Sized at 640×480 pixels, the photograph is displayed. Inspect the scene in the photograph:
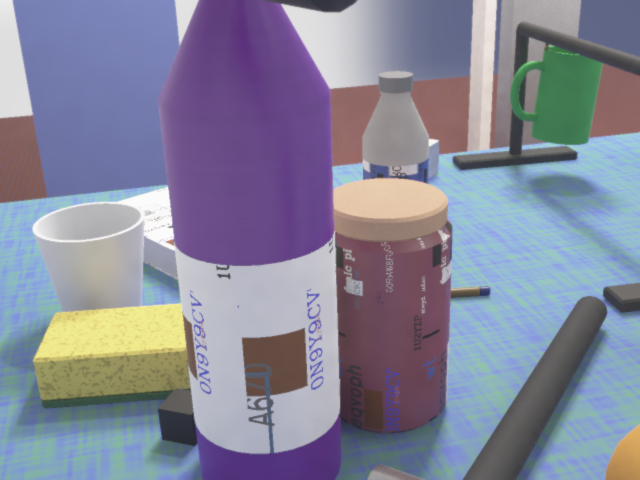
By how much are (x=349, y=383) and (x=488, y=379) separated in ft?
0.402

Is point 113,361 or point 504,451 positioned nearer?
point 504,451

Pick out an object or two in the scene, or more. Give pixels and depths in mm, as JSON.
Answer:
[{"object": "jar", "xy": [392, 302], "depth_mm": 476}, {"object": "mug", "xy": [560, 96], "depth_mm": 915}]

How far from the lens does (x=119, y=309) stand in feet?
1.994

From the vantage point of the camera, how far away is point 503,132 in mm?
2068

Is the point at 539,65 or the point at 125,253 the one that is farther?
the point at 539,65

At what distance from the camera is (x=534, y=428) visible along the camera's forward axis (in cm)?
48.7

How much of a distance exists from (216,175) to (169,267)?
38.9 cm

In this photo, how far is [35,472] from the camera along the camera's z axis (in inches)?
19.54

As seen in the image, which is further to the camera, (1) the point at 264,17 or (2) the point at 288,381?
(2) the point at 288,381

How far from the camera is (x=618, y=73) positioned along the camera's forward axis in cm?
543.0

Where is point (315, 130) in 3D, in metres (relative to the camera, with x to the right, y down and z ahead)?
(-0.002, -0.054, 0.390)

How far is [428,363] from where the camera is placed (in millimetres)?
501

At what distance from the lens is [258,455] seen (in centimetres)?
44.3

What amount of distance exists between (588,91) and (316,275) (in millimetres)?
614

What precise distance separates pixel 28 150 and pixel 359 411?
4.019 metres

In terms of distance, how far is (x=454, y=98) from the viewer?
193.69 inches

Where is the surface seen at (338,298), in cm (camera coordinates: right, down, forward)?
(1.1, 3.6, 49.1)
